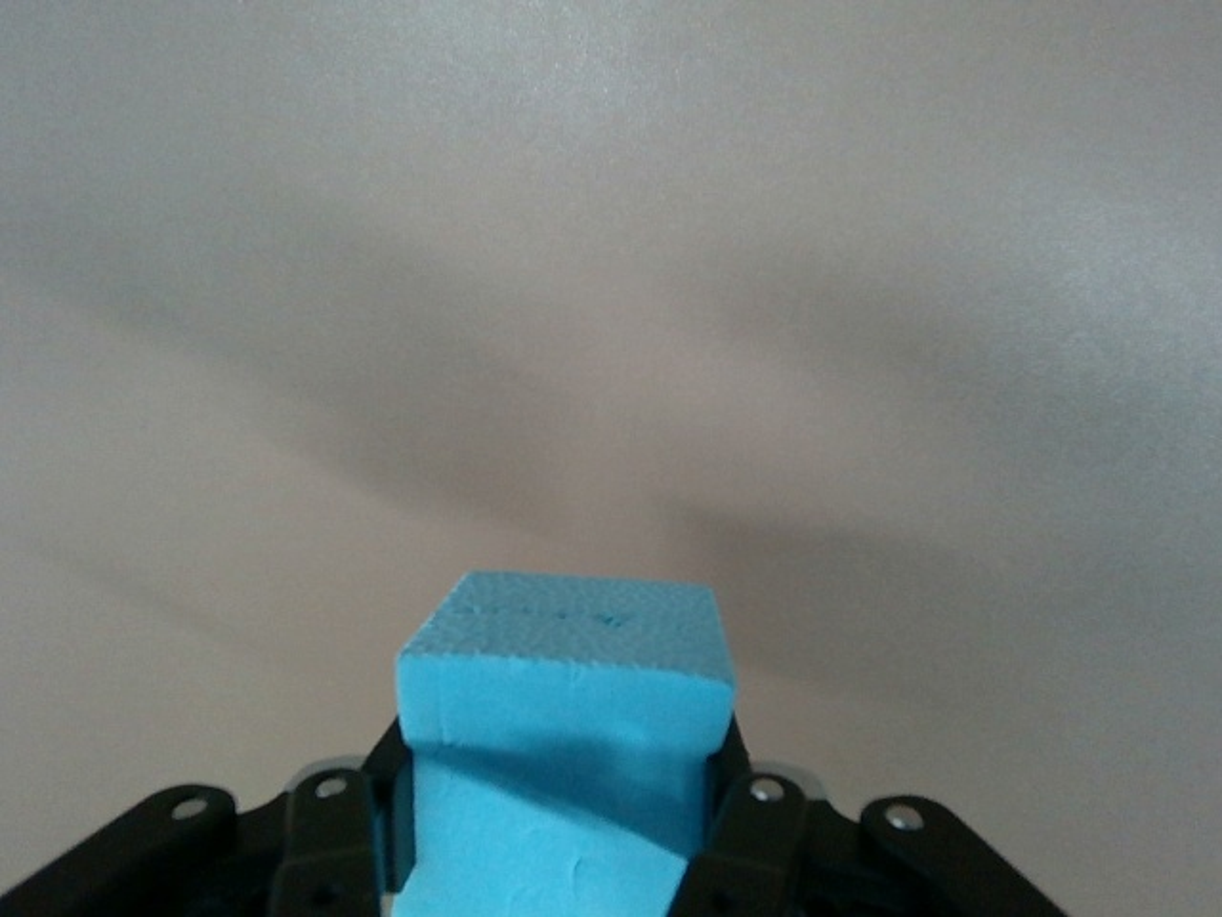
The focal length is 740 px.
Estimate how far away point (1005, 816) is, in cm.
32.2
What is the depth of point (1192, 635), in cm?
27.8
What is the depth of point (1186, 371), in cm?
24.4
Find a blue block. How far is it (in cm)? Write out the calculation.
Position in the image: (566, 702)
Opposite edges: (408, 744), (716, 747)
Size in the image = √((716 - 408)² + (747 - 744)²) = 308 px
Real size ≈ 5.2 cm
Depth = focal length × real size / size in the image = 740 × 5.2 / 308 = 12.5 cm
